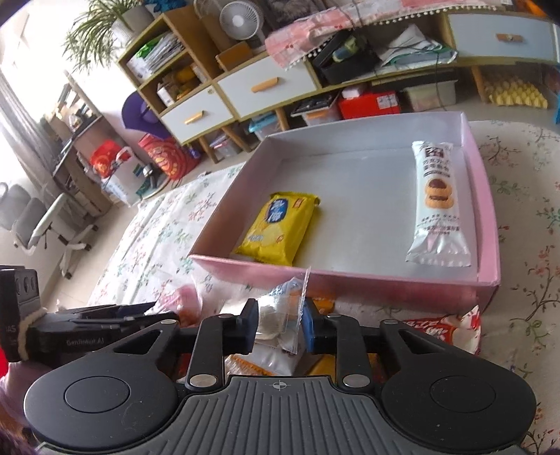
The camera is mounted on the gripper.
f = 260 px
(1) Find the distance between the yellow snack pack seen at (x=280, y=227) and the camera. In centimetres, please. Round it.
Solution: 23cm.
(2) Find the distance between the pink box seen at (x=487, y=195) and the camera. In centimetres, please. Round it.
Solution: 14cm.
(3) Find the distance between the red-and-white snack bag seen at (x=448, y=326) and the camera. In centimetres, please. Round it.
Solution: 12cm.
